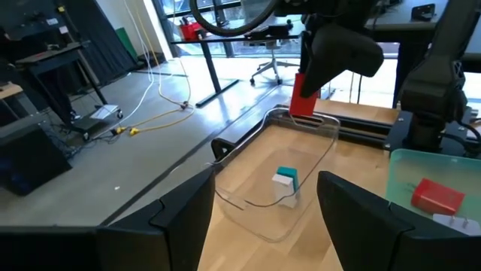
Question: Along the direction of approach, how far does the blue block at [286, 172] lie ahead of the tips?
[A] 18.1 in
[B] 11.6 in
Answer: [B] 11.6 in

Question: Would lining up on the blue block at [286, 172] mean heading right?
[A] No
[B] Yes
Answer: [B] Yes

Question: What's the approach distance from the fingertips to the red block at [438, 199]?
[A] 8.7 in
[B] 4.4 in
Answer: [A] 8.7 in

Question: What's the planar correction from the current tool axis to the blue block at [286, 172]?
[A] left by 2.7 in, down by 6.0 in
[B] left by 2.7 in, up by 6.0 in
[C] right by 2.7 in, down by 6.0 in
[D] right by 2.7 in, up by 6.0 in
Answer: [C] right by 2.7 in, down by 6.0 in

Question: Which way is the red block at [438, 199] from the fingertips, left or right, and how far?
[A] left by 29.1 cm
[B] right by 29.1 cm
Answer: [B] right by 29.1 cm

